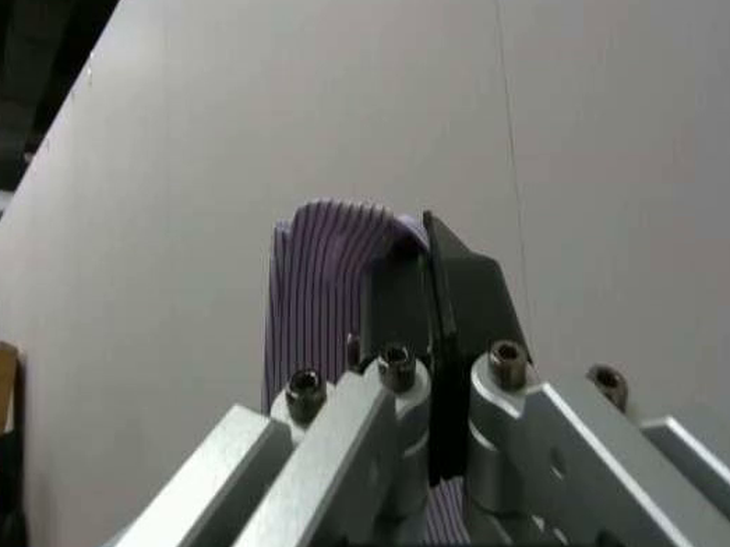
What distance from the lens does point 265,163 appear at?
0.933 meters

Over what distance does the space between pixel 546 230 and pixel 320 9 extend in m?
0.545

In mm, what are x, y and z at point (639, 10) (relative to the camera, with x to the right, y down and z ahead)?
(283, -202, 446)

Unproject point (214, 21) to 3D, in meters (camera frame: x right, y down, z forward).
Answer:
(-0.373, -0.469, 1.116)

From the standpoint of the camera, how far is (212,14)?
1124 mm

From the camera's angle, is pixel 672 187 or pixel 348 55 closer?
pixel 672 187

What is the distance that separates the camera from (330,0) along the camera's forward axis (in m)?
0.809

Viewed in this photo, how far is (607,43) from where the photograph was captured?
468mm

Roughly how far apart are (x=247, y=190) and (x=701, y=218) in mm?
810

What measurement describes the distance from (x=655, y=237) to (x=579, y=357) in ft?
0.381

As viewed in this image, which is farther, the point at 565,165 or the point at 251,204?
the point at 251,204

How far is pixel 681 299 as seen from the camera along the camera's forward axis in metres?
0.406

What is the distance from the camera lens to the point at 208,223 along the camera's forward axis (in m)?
1.101

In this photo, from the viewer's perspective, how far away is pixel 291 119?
2.867 feet

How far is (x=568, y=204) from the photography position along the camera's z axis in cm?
48.7

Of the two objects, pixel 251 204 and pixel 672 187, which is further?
pixel 251 204

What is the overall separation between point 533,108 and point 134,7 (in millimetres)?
1501

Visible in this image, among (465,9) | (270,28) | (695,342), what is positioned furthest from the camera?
(270,28)

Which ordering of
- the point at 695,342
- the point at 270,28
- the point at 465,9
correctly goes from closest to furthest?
the point at 695,342 < the point at 465,9 < the point at 270,28

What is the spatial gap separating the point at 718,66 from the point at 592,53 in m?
0.117

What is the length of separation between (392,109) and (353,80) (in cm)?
10.5

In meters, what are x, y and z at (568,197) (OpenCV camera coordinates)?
(0.224, -0.063, 0.487)

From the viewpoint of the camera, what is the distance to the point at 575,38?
49.4cm
